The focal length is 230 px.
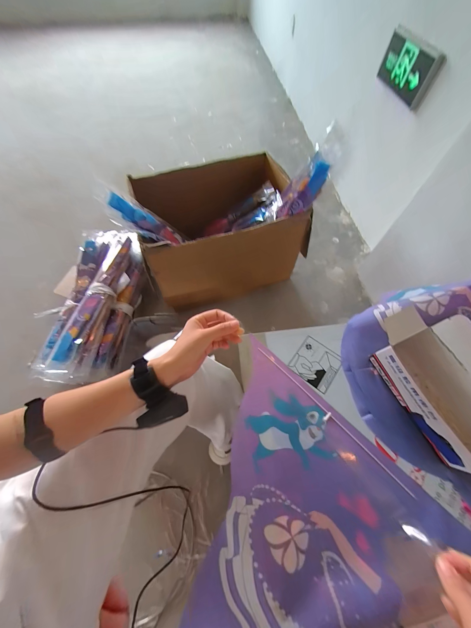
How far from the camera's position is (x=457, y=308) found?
0.481 m

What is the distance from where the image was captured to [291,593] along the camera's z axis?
32.7cm

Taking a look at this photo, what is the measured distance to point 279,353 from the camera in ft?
1.641

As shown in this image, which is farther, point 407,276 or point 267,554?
point 407,276

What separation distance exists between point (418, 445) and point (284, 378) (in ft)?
0.859

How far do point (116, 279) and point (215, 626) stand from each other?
94.7 centimetres

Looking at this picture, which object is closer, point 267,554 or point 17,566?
point 17,566

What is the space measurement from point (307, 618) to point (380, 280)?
1204 millimetres

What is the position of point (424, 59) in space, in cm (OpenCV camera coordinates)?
(72.6, -97.8, 87.1)

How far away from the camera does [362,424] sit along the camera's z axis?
43.5 centimetres

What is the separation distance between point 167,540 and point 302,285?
1.072 meters

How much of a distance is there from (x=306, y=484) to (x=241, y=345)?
271mm

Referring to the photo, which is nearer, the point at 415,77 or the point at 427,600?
the point at 427,600

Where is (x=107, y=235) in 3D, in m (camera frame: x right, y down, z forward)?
(-0.629, -0.387, 1.111)

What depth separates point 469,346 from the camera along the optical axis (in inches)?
16.15

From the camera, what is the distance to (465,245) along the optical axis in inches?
35.30

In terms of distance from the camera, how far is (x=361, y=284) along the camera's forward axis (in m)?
1.145

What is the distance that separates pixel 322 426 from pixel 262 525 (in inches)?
7.41

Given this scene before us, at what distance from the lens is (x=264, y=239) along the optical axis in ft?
2.673

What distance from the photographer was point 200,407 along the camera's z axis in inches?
21.10

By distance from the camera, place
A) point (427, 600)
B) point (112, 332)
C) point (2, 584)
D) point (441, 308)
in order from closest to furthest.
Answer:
point (2, 584)
point (427, 600)
point (441, 308)
point (112, 332)

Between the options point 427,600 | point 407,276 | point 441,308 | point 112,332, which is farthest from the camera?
point 407,276

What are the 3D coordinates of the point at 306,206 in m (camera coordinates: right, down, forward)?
(0.253, -0.381, 0.804)
